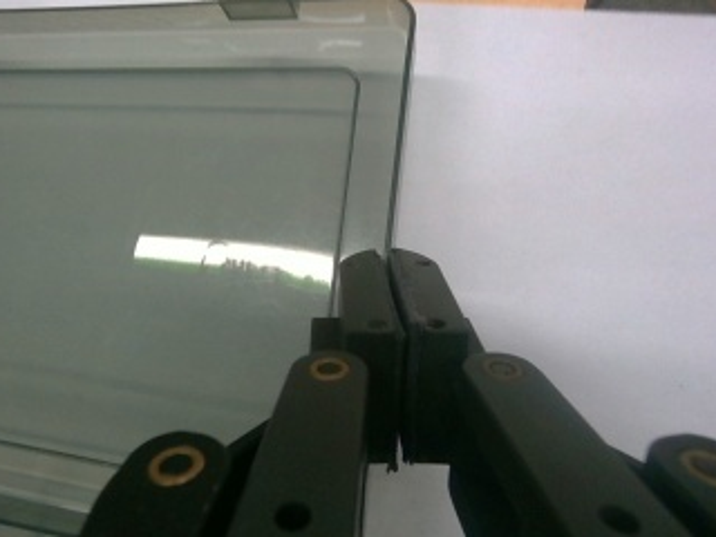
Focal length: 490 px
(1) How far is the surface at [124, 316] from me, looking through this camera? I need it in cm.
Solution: 14.5 cm
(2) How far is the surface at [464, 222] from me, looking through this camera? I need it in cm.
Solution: 13.8 cm
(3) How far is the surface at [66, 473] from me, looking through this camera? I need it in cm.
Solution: 13.7 cm
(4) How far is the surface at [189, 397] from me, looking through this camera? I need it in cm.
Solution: 13.2 cm
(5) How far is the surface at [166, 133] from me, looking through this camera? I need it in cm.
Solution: 15.6 cm
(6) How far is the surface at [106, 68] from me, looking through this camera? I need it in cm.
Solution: 16.5 cm
